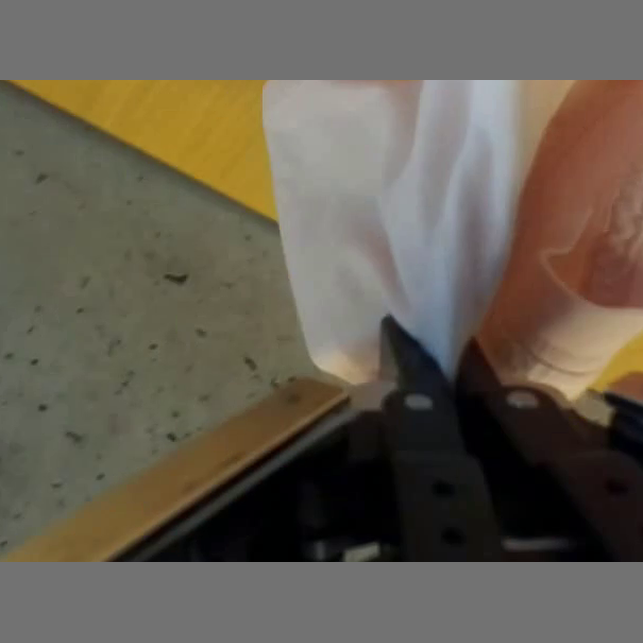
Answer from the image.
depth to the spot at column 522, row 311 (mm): 170
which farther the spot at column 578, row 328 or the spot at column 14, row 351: spot at column 14, row 351
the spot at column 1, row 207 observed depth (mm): 315
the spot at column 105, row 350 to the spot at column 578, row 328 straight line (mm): 203
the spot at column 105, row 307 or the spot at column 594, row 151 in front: spot at column 594, row 151
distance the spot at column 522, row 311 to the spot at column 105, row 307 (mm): 204
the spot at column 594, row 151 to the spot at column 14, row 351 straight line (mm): 216
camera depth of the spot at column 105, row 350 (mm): 314
